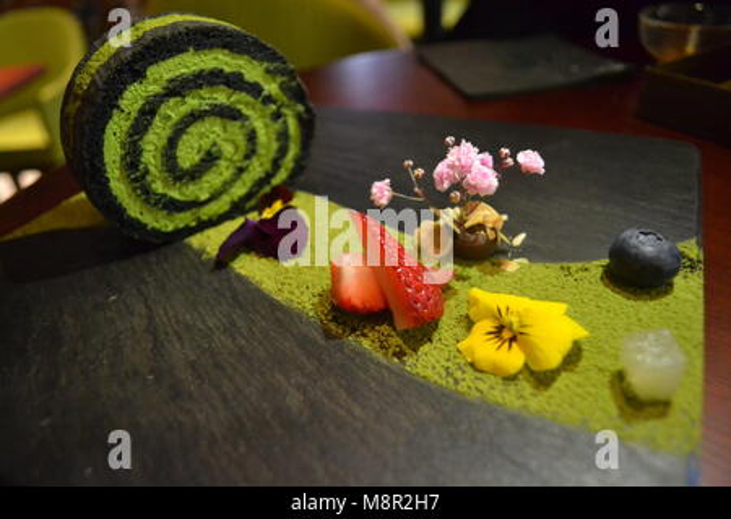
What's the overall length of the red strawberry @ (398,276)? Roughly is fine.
about 0.03 m
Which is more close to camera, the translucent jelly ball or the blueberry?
the translucent jelly ball
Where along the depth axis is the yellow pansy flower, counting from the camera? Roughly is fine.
about 0.22 m
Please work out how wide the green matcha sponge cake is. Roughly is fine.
about 0.07 m
